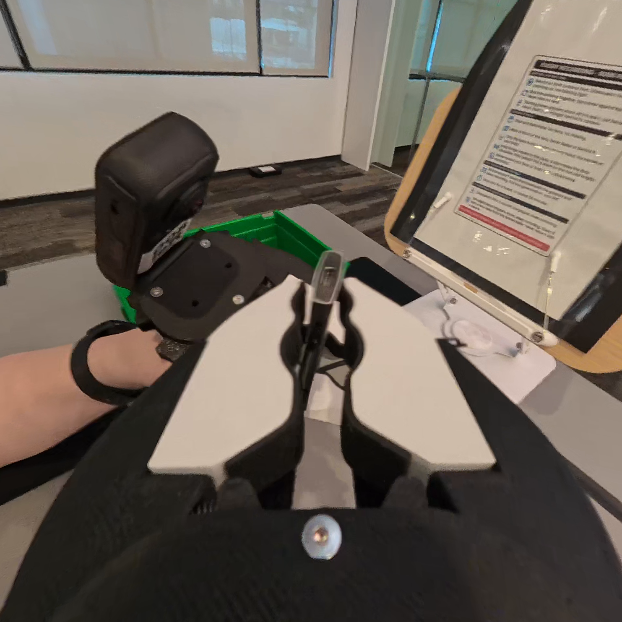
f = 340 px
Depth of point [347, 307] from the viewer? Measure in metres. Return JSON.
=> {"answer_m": 0.121}
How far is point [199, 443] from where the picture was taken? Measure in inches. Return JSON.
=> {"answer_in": 2.8}
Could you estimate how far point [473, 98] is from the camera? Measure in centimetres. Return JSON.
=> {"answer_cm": 39.8}
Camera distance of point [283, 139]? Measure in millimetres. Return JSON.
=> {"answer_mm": 3141}
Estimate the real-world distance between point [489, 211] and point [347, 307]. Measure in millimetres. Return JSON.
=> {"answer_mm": 361}
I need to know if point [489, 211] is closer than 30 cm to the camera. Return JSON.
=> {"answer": false}
